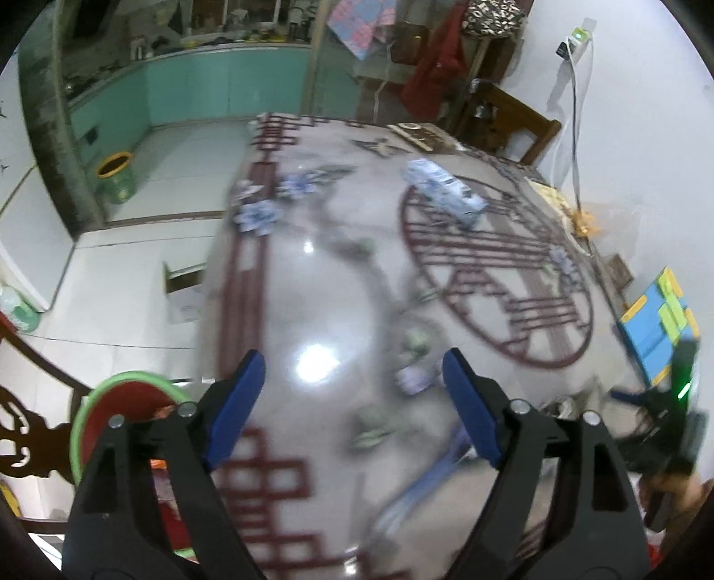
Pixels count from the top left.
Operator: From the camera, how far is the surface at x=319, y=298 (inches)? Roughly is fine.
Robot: 11in
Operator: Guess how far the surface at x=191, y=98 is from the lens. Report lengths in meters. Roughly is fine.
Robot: 1.72m
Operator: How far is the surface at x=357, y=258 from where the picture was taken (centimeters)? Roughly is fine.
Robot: 33cm
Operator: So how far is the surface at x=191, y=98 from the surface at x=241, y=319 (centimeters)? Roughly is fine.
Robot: 259cm
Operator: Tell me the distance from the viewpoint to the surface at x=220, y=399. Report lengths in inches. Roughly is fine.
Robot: 3in
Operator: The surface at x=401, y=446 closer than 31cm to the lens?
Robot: yes
